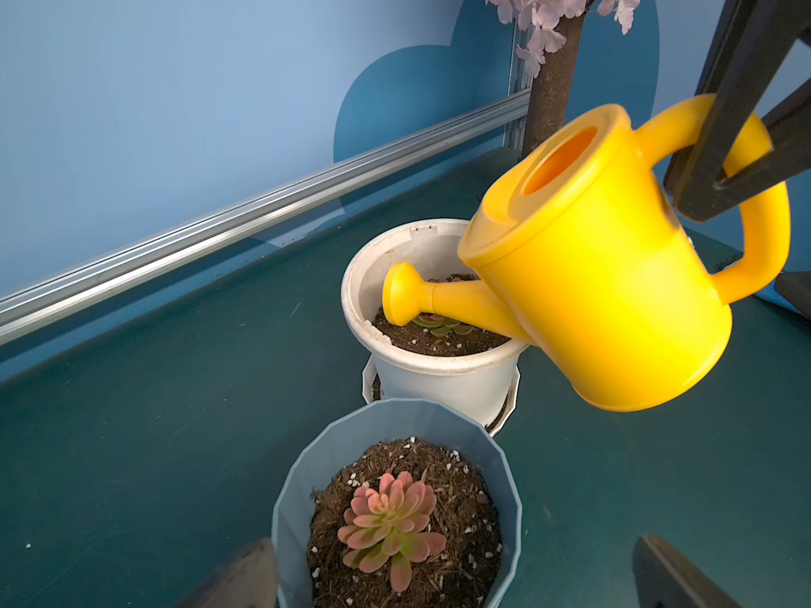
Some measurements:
side shift to align with the spout:
0.5 centimeters to the right.
fingertips to the blue-grey pot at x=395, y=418:
16.7 centimeters.
the pink succulent at x=388, y=514 separation from fingertips:
14.4 centimeters.
end effector to the spout axial:
15.3 centimeters.
